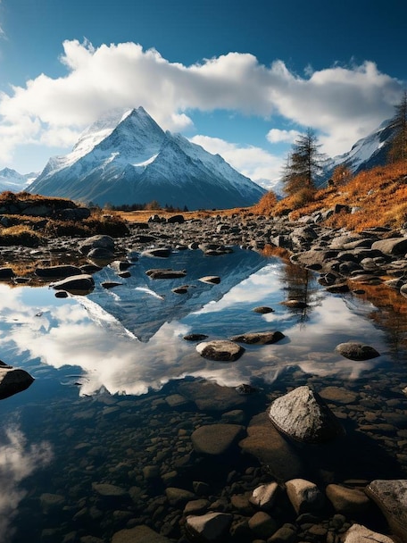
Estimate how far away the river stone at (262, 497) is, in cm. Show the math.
Endpoints: (250, 496), (277, 496)
Actual size ~ 25.4 cm
Size in the image = 277 - 250 = 27 px
Focal length ~ 350 px
Depth = focal length * actual size / size in the image = 350 * 25.4 / 27 = 329.3 cm
